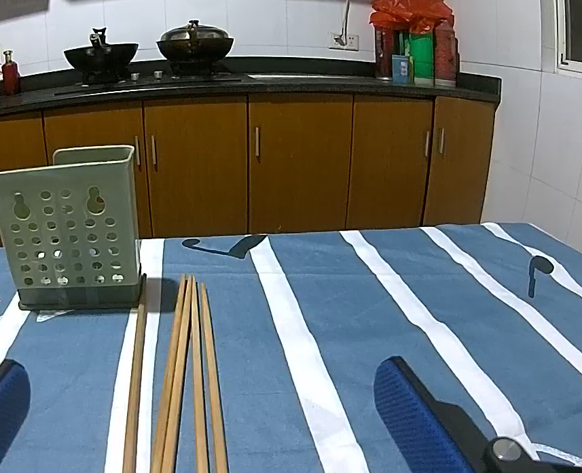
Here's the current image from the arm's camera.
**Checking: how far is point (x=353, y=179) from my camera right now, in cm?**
169.0 cm.

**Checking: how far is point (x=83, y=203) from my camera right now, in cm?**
31.8 cm.

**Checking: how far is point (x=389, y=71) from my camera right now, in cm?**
197.0 cm.

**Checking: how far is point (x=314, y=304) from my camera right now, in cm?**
40.1 cm.

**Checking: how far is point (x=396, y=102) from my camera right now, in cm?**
160.8 cm.

